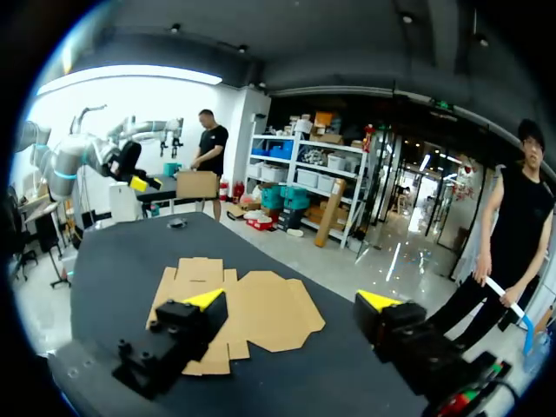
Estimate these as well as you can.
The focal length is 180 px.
Question: Pixel (154, 160) vs pixel (433, 303), which is nearer the lens?
Answer: Pixel (433, 303)

Question: How far off is pixel (263, 328) from whoever took this picture? Use centimeters.
Answer: Roughly 34cm

Question: Which is closer to the camera if you compare pixel (207, 190) and pixel (426, 181)?
Answer: Pixel (207, 190)

Question: Depth-wise, which is further back, pixel (413, 141) or pixel (355, 182)?
Answer: Pixel (413, 141)

